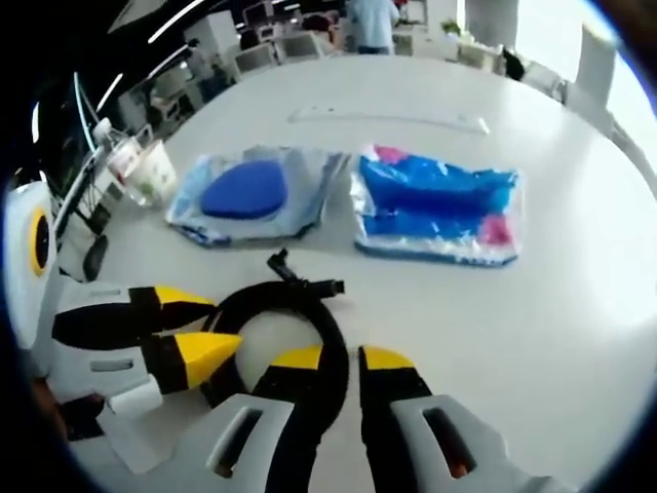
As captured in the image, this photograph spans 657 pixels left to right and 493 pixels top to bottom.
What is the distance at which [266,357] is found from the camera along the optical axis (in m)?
0.128

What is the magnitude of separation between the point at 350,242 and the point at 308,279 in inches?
1.64

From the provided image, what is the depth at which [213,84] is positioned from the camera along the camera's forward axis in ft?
6.933

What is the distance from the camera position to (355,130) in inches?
9.59

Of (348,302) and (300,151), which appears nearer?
(348,302)

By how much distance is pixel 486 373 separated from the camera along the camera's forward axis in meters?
0.101

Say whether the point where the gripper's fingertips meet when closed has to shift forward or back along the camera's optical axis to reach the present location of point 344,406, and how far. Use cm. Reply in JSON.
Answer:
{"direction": "back", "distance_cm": 1.8}

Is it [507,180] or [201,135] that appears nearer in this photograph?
[507,180]

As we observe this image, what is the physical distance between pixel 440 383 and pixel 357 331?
65 mm

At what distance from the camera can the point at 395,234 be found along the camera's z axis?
15.2cm

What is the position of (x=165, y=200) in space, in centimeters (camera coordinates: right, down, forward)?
(-24.6, -7.0, 23.2)

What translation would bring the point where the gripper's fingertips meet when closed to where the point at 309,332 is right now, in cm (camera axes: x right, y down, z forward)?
(-3.0, -0.2, 0.6)

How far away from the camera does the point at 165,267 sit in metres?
0.182

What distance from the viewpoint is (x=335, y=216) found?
0.178m

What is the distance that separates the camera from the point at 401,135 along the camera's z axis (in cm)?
22.8

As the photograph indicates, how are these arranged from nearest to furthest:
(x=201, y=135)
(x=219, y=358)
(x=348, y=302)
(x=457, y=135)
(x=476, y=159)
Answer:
(x=219, y=358) → (x=348, y=302) → (x=476, y=159) → (x=457, y=135) → (x=201, y=135)

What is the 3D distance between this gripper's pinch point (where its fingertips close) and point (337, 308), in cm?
2.4

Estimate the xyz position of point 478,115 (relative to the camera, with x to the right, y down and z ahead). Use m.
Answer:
(0.230, -0.221, 0.249)

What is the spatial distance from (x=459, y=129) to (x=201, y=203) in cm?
33.6

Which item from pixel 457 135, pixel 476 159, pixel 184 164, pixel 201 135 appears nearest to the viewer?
pixel 476 159

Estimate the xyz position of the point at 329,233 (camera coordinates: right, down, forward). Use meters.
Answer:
(-0.007, -0.013, 0.170)

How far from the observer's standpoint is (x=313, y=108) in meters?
0.300

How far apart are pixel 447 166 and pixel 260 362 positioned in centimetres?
22.9

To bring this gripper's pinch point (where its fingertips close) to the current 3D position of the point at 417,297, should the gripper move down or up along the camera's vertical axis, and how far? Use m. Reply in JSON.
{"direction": "up", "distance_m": 0.024}

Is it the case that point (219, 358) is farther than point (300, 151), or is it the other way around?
point (300, 151)

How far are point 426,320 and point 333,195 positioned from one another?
0.423ft

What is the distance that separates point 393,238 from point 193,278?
17.8cm
